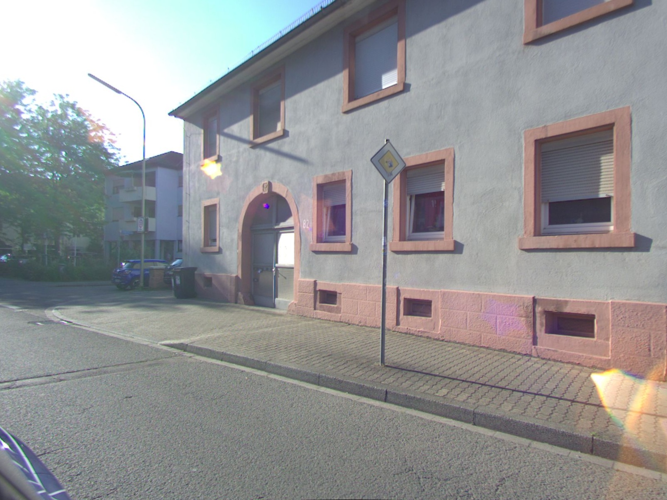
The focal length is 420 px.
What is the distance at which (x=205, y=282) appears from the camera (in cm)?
1458

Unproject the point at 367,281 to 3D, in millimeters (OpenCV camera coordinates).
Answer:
(706, 624, 8462)

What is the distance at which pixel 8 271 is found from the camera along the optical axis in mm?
30491

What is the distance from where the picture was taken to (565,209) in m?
6.04

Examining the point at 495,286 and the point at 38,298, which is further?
the point at 38,298

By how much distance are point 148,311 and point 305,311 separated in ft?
15.7

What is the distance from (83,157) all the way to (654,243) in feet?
160

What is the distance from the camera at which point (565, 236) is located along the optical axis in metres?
5.51

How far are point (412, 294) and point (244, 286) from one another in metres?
6.61

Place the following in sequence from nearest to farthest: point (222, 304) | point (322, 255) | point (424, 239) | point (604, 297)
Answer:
point (604, 297), point (424, 239), point (322, 255), point (222, 304)

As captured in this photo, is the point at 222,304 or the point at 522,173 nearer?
the point at 522,173

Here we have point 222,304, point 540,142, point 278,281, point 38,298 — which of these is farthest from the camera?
point 38,298

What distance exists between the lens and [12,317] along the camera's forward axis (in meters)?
11.2

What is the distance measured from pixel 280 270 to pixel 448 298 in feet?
19.1

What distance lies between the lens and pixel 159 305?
42.7 ft

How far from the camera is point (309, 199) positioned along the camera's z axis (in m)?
10.1

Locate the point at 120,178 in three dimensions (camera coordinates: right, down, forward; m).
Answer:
(-20.12, -6.62, 40.39)

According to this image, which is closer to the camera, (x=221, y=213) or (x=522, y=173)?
(x=522, y=173)

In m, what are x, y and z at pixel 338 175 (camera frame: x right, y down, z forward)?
(0.12, -1.60, 9.24)

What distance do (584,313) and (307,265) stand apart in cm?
615

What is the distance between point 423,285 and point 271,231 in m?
5.80

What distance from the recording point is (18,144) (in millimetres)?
35793

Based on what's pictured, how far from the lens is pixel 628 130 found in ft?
16.6
